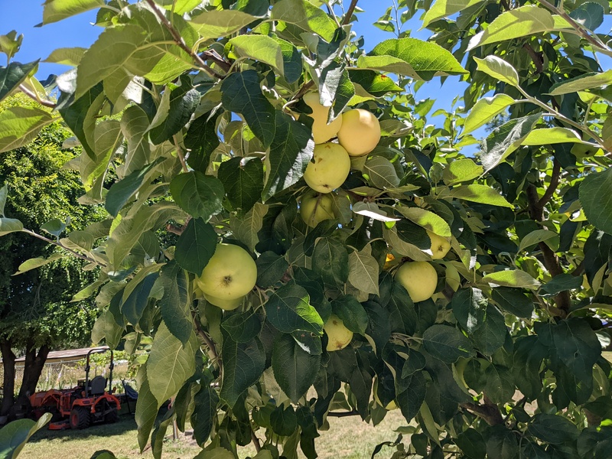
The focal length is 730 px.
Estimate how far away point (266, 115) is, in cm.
68.5
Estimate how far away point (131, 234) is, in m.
0.774
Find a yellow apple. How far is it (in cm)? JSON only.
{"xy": [228, 273], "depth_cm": 80.0}
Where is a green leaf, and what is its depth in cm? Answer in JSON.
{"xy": [416, 57], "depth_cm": 77.2}
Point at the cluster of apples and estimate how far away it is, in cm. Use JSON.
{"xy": [333, 155], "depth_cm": 83.8}
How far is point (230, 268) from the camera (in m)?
0.802
